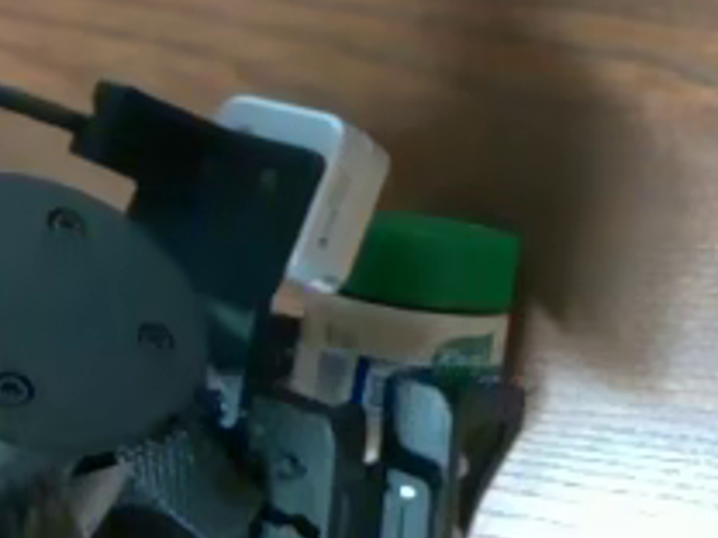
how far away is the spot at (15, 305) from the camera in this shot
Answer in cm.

19.8 centimeters or so.

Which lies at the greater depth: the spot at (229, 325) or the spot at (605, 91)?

Looks like the spot at (605, 91).

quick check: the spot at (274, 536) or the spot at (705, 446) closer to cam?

The spot at (274, 536) is in front.

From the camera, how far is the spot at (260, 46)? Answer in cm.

Close to 45.1 centimeters.

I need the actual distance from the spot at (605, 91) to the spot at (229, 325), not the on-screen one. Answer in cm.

They're about 16.9 centimeters apart.

